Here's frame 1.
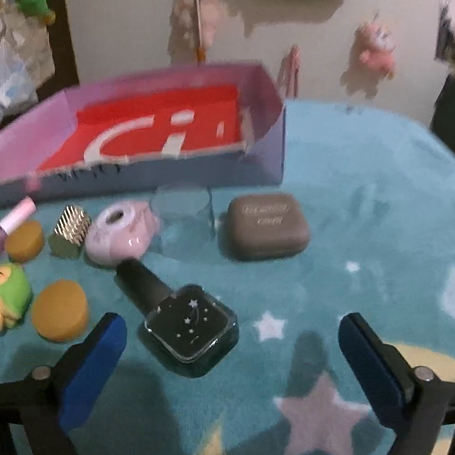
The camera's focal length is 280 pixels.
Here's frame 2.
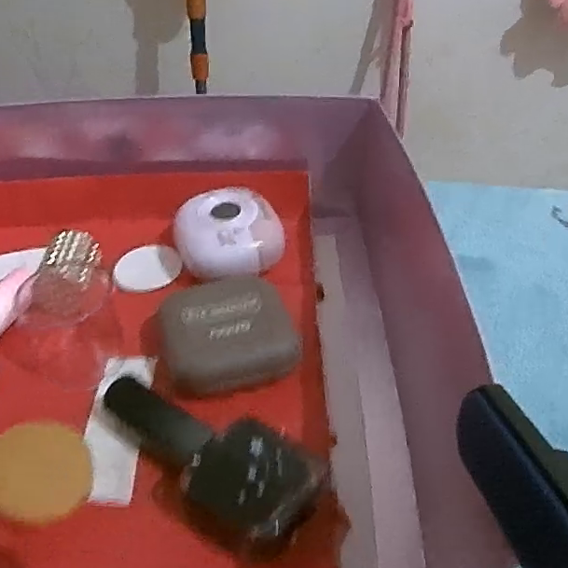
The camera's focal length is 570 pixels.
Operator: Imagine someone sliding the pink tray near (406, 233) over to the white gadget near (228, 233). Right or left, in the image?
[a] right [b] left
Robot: b
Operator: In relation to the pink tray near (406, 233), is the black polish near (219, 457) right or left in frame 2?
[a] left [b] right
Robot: a
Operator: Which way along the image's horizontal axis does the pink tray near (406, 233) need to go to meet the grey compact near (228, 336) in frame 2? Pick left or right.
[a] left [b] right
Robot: a
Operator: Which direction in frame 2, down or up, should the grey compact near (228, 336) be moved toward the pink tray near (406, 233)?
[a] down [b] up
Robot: b
